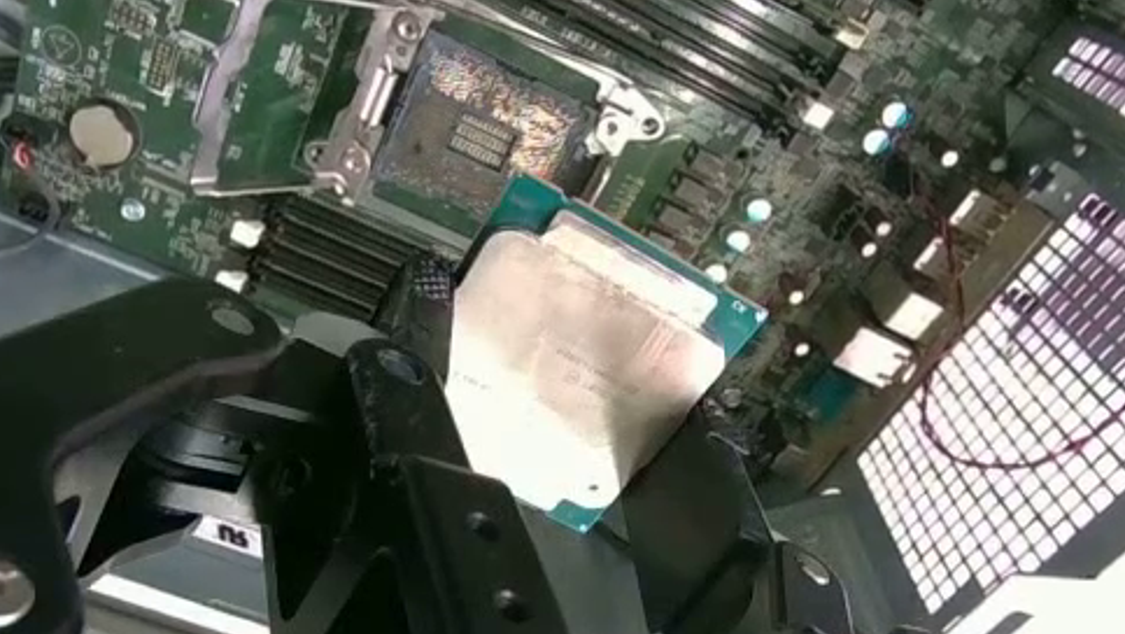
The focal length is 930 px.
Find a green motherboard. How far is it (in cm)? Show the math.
Pixel: (292, 75)
Opposite edges: (10, 165), (1009, 165)
Span in pixels = 1009 − 10 = 999 px
True span ≈ 32.4 cm
Depth = focal length × true span ÷ span in pixels = 930 × 32.4 ÷ 999 = 30.2 cm
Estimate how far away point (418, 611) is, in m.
0.078
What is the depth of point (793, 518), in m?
0.319
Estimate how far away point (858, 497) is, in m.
0.317
